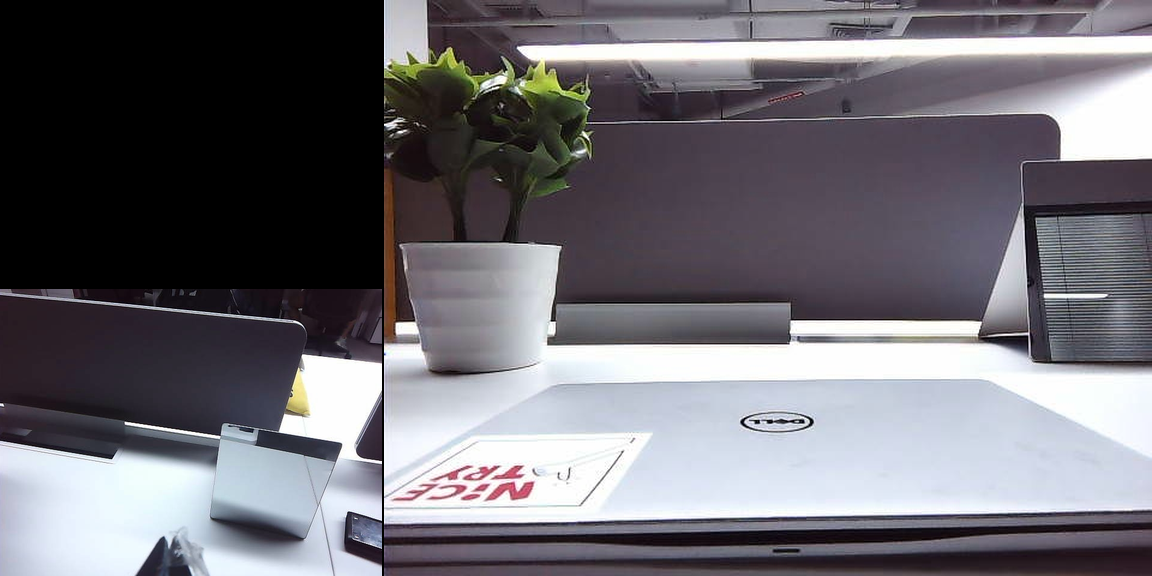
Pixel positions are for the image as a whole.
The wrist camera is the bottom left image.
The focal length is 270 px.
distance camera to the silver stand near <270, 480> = 507 millimetres
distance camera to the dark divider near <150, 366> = 686 millimetres
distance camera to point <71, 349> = 698 millimetres
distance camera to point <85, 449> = 748 millimetres
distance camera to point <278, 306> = 2598 millimetres
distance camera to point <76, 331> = 667 millimetres
